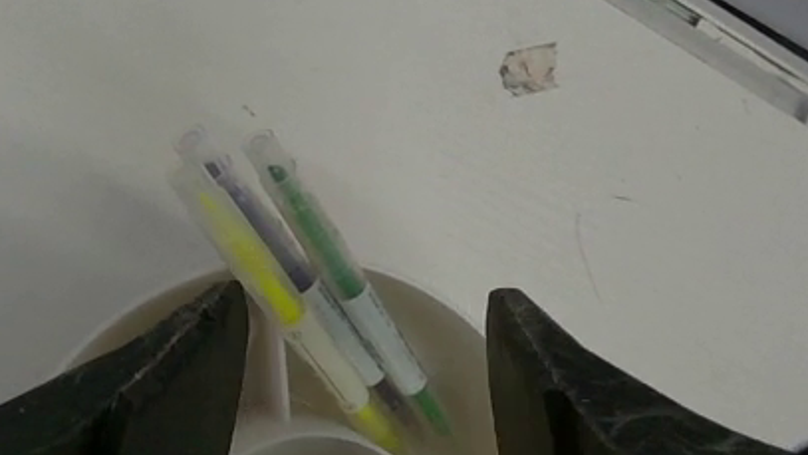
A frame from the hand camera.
> Fingertips to the thin green pen at (308, 219), what's the distance?
A. 1.8 inches
B. 2.5 inches
A. 1.8 inches
> How far does the yellow pen at (205, 199) lie from the point of view of this shot?
A. 10.9 inches
B. 6.7 inches
B. 6.7 inches
> aim check on the yellow pen at (205, 199), tolerance 0.9 inches
A. Yes
B. No
B. No
